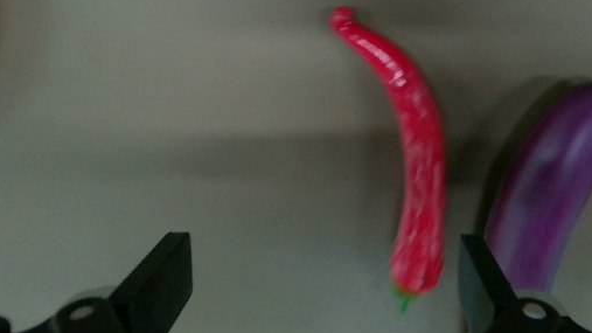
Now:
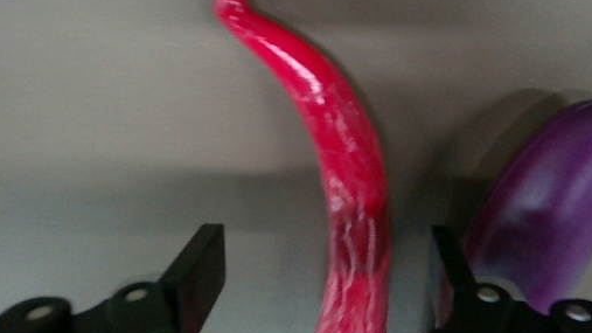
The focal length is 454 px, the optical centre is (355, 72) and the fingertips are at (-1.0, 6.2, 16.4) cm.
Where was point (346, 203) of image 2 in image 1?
[417, 154]
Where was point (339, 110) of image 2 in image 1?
[414, 90]
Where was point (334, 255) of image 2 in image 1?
[408, 193]
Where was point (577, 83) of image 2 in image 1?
[580, 71]
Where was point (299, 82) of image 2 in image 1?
[387, 71]
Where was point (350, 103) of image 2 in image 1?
[421, 85]
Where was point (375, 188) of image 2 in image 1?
[440, 142]
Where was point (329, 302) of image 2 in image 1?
[404, 228]
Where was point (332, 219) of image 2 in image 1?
[407, 166]
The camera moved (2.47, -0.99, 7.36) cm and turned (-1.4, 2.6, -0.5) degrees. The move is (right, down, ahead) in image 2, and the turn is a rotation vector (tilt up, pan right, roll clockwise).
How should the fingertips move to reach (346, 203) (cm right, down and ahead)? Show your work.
Same point in image 1: (417, 154)
Lens distortion: small
With the camera's turn undone = (417, 154) rotated by (1.4, -2.6, 0.5) degrees = (395, 143)
Shift in y = 143 - 203 = -60 px
Pixels from centre = 143 - 72 = 71 px
Depth = (focal length * move down - pixels from centre * move ahead) / shift = (454 * (-0.99) - 71 * 7.36) / (-60) = (-449.46 - 522.56) / (-60) = -972.02 / (-60) = 16.2 cm
Right of the camera = (x - centre x) * depth / focal length = (346 - 355) * 16.2 / 454 = -0.3 cm
Down from the camera = (y - centre y) * depth / focal length = (203 - 72) * 16.2 / 454 = 4.7 cm
Offset = (right, down, depth) - fingertips = (-0.3, 4.7, 16.2) - (-1.0, 6.2, 16.4) = (0.7, -1.5, -0.2) cm
Between the fingers? maybe
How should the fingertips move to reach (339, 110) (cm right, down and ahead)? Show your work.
Same point in image 1: (414, 90)
Lens distortion: small
With the camera's turn undone = (414, 90) rotated by (1.4, -2.6, 0.5) degrees = (393, 79)
Shift in x = 393 - 339 = 54 px
Pixels from centre = 393 - 355 = 38 px
Depth = (focal length * move right - pixels from centre * move ahead) / shift = (454 * 2.47 - 38 * 7.36) / 54 = (1121.38 - 279.68) / 54 = 841.7 / 54 = 15.6 cm
Right of the camera = (x - centre x) * depth / focal length = (339 - 355) * 15.6 / 454 = -0.5 cm
Down from the camera = (y - centre y) * depth / focal length = (110 - 72) * 15.6 / 454 = 1.3 cm
Offset = (right, down, depth) - fingertips = (-0.5, 1.3, 15.6) - (-1.0, 6.2, 16.4) = (0.5, -4.9, -0.8) cm
Between the fingers? no
